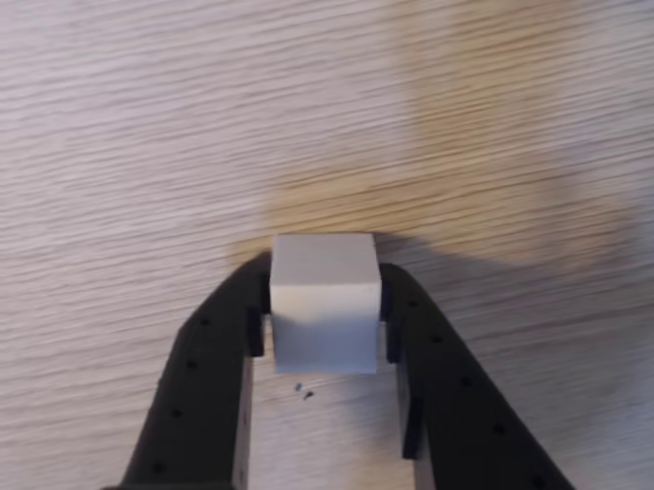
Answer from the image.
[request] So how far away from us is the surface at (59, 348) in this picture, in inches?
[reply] 4.4
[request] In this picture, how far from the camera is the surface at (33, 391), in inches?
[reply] 4.5
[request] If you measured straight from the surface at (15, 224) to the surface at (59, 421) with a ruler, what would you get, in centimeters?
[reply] 6.8
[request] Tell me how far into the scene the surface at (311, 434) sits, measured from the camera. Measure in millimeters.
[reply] 130
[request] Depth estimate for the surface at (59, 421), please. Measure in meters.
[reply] 0.119
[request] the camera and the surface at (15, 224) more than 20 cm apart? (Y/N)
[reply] N
